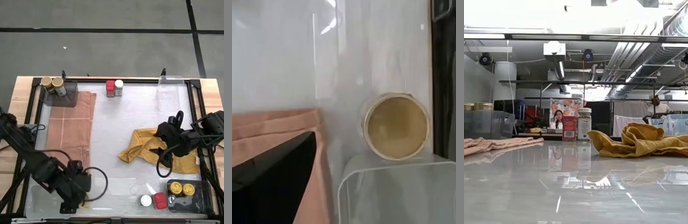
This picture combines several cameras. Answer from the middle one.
how far is the tan-lidded spice jar @ [396, 127] away from the gripper tips
I need it in inches. Number only.
3.1
